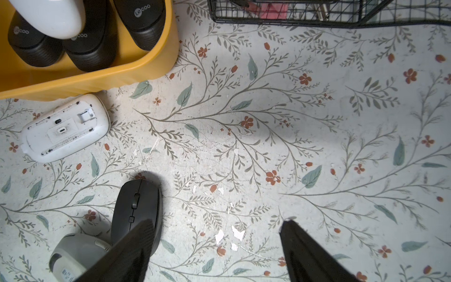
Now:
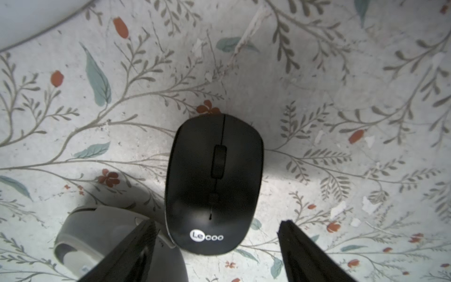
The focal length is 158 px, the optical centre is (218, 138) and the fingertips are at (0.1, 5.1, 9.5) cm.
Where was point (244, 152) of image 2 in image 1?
[148, 196]
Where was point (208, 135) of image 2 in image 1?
[133, 188]
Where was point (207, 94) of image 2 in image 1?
[139, 170]
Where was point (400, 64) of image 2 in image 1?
[220, 154]
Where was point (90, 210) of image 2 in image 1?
[72, 235]
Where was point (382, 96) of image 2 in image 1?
[218, 168]
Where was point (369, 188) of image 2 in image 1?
[233, 220]
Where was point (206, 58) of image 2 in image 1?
[138, 156]
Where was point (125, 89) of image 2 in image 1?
[105, 169]
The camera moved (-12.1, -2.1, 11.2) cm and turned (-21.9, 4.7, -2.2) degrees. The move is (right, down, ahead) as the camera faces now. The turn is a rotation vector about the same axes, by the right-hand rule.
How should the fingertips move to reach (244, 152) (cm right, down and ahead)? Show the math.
In image 1: (148, 196)
Lens distortion: small
With the camera's turn undone = (148, 196) rotated by (21.9, -4.7, 2.2) degrees = (136, 131)
Parallax in x = 136 - 244 = -108 px
Pixels from centre = 136 - 218 = -82 px
Depth = (focal length * move right - pixels from centre * move ahead) / parallax = (158 * (-12.1) - (-82) * 11.2) / (-108) = (-1911.8 - (-918.4)) / (-108) = -993.4 / (-108) = 9.2 cm
Right of the camera = (x - centre x) * depth / focal length = (244 - 218) * 9.2 / 158 = 1.5 cm
Down from the camera = (y - centre y) * depth / focal length = (152 - 138) * 9.2 / 158 = 0.8 cm
Offset = (right, down, depth) - fingertips = (1.5, 0.8, 9.2) - (0.1, 5.1, 9.5) = (1.4, -4.3, -0.3) cm
Between the fingers? no
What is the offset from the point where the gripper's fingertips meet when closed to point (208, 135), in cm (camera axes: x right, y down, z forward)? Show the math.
In image 1: (133, 188)
Lens distortion: small
With the camera's turn undone = (133, 188) rotated by (21.9, -4.7, 2.2) degrees = (119, 123)
Parallax in x = 119 - 208 = -89 px
Pixels from centre = 119 - 218 = -99 px
Depth = (focal length * move right - pixels from centre * move ahead) / parallax = (158 * (-12.1) - (-99) * 11.2) / (-89) = (-1911.8 - (-1108.8)) / (-89) = -803 / (-89) = 9.0 cm
Right of the camera = (x - centre x) * depth / focal length = (208 - 218) * 9.0 / 158 = -0.6 cm
Down from the camera = (y - centre y) * depth / focal length = (135 - 138) * 9.0 / 158 = -0.2 cm
Offset = (right, down, depth) - fingertips = (-0.6, -0.2, 9.0) - (0.1, 5.1, 9.5) = (-0.7, -5.3, -0.5) cm
Between the fingers? no
